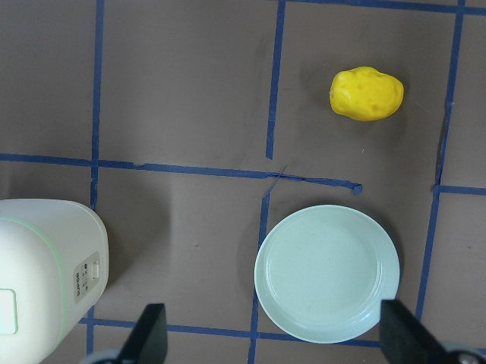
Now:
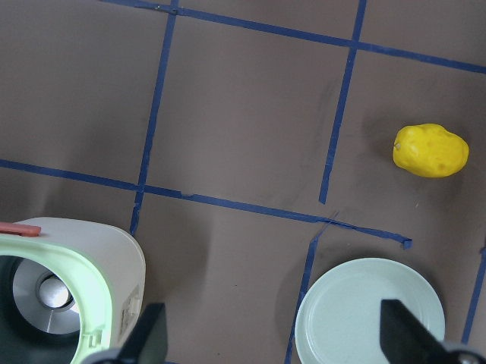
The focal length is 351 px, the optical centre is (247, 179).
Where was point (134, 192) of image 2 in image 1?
[89, 167]
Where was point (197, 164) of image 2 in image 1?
[145, 134]
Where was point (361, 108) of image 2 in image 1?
[296, 60]
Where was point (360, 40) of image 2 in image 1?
out of view
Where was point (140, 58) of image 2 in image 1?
[76, 37]
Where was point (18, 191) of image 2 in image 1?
out of view
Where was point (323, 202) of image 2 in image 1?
[271, 158]
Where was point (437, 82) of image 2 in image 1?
[370, 24]
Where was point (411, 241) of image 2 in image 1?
[360, 186]
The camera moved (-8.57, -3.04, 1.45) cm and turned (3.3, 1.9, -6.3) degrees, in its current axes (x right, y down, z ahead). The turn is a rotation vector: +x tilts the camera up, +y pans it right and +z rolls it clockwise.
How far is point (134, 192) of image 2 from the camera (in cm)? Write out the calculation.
In image 1: (89, 167)
Lens distortion: small
Without the rotation = (89, 167) rotated by (-3.3, -1.9, 6.3) degrees = (76, 169)
Parallax in x = 76 - 134 = -58 px
Pixels from centre = 76 - 247 = -171 px
Depth = (focal length · move right - pixels from centre · move ahead) / parallax = (351 · (-8.57) - (-171) · 1.45) / (-58) = (-3008.07 - (-247.95)) / (-58) = -2760.12 / (-58) = 47.6 cm
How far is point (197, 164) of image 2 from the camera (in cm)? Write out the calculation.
In image 1: (145, 134)
Lens distortion: small
Without the rotation = (145, 134) rotated by (-3.3, -1.9, 6.3) degrees = (137, 142)
Parallax in x = 137 - 197 = -60 px
Pixels from centre = 137 - 247 = -110 px
Depth = (focal length · move right - pixels from centre · move ahead) / parallax = (351 · (-8.57) - (-110) · 1.45) / (-60) = (-3008.07 - (-159.5)) / (-60) = -2848.57 / (-60) = 47.5 cm
